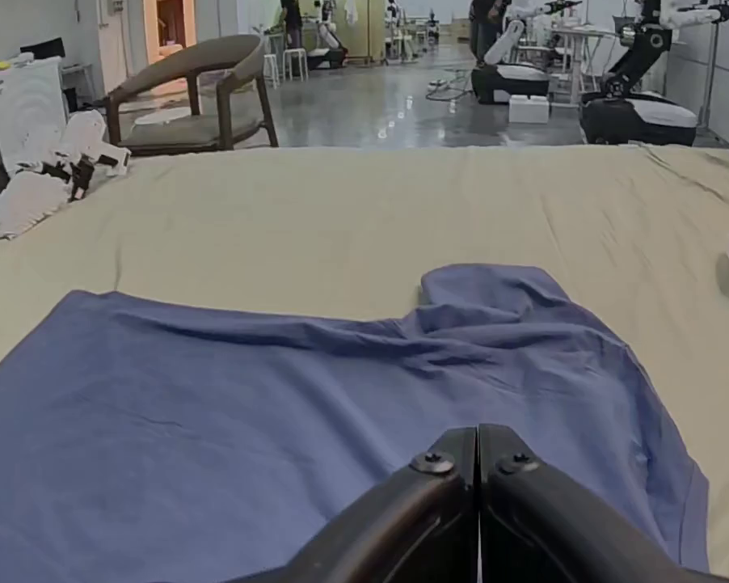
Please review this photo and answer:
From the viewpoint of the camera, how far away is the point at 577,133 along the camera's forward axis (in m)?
2.777

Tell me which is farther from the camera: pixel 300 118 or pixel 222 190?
pixel 300 118

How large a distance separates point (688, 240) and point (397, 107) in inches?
154.33

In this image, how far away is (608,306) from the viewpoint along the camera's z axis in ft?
1.405

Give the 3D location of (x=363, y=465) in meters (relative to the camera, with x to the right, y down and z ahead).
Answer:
(-0.005, 0.124, 0.319)

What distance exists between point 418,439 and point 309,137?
11.261 feet

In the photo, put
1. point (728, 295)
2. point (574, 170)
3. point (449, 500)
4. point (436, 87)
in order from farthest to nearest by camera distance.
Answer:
point (436, 87)
point (574, 170)
point (728, 295)
point (449, 500)

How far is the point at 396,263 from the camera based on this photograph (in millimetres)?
555

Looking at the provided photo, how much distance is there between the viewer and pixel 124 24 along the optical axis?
20.822 feet

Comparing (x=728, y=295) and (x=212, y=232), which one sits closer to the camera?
(x=728, y=295)

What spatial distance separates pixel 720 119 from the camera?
7.769 feet

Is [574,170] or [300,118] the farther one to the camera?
[300,118]

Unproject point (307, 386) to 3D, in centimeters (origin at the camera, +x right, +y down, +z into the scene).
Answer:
(-5.1, 8.1, 39.4)

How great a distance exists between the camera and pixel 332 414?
0.363 m

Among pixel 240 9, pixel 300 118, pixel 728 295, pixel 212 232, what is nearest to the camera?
pixel 728 295

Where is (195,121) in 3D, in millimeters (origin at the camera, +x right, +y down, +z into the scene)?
(-689, -626, 1668)

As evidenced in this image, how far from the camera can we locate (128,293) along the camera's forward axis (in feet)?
1.823

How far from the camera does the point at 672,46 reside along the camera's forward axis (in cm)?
297.8

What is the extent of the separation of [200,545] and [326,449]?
0.117m

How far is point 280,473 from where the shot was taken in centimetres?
32.1

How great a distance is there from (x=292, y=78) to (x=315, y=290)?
673.7 cm

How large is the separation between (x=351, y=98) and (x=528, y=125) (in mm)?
2329

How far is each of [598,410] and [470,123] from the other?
3.399 m
